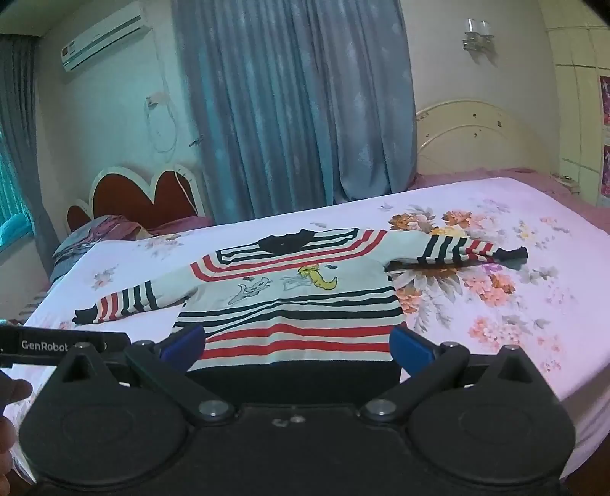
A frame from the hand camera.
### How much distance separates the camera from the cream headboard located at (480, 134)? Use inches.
65.5 in

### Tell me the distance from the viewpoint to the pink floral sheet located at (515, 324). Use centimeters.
35.2 cm

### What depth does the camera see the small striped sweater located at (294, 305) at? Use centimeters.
47.7 cm

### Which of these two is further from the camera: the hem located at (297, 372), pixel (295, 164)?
pixel (295, 164)

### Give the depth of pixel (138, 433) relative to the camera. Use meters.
0.043 m

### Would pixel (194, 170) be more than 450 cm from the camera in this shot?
nope

